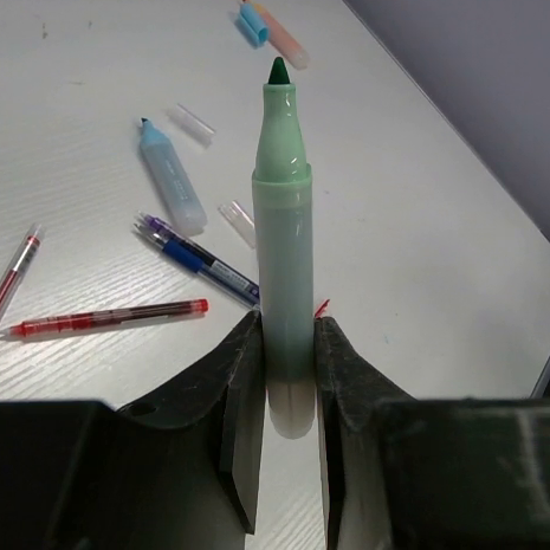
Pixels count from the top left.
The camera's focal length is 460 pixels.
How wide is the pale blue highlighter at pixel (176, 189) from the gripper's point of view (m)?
Approx. 0.023 meters.

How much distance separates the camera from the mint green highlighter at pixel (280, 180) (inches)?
Approx. 4.1 inches.

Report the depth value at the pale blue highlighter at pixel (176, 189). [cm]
Approx. 34.4 centimeters.

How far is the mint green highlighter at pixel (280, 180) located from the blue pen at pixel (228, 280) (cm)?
Approx. 23.9 centimeters.

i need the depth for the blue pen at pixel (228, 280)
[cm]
Approx. 33.5 centimeters.

